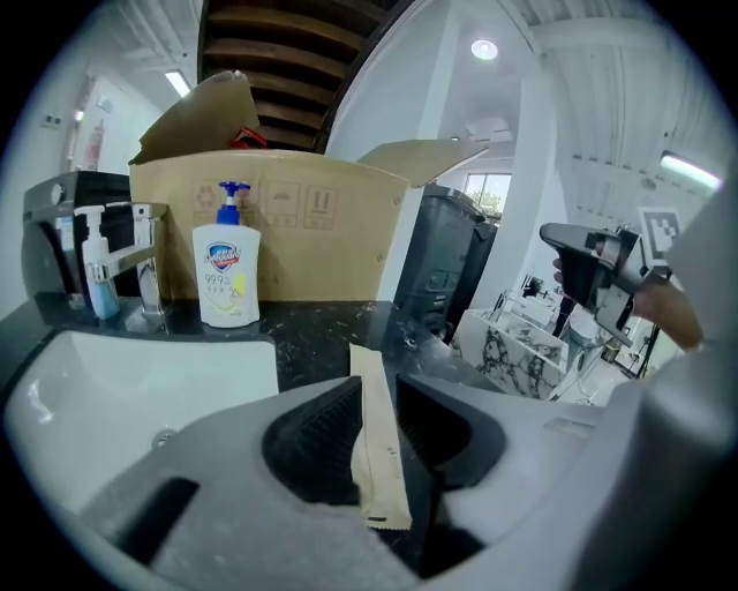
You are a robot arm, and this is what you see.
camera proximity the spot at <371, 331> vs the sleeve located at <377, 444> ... the sleeve located at <377, 444>
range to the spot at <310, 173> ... 0.224 m
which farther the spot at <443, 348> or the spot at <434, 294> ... the spot at <434, 294>
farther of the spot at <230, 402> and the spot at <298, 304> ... the spot at <298, 304>
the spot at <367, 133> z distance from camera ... 0.830 m
